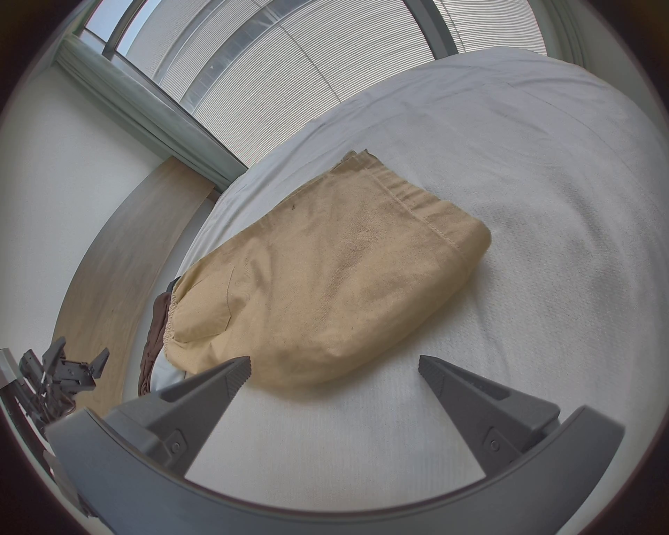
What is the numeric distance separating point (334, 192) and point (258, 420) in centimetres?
25.9

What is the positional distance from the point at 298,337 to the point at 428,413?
0.297 ft

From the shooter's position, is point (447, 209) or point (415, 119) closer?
point (447, 209)

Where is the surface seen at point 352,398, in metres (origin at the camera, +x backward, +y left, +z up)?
(-0.104, -0.012, -0.088)

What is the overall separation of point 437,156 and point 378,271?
6.07 inches

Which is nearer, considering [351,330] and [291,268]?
[351,330]

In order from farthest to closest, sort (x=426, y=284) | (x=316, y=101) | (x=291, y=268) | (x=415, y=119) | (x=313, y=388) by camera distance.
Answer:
1. (x=316, y=101)
2. (x=415, y=119)
3. (x=291, y=268)
4. (x=313, y=388)
5. (x=426, y=284)

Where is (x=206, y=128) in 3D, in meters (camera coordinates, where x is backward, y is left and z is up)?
(-0.827, 0.823, 0.899)

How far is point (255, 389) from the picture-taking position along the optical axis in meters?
0.15

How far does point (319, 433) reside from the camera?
0.10 metres

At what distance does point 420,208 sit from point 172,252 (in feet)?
3.73

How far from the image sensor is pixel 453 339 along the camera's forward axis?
8.7 centimetres

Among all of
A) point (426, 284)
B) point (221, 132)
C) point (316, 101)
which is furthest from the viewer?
point (221, 132)

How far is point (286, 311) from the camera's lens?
0.443 feet

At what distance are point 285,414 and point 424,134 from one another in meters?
0.35

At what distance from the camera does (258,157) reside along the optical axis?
1028mm

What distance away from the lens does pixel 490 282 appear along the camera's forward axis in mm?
87

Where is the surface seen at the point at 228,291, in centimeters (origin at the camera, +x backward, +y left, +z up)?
(-22.7, 14.6, -3.2)

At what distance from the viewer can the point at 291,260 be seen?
0.18 m

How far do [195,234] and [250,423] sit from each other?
3.725 ft

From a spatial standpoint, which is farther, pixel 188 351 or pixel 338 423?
pixel 188 351

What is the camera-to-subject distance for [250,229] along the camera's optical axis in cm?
28.1

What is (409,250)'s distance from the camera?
0.11 metres
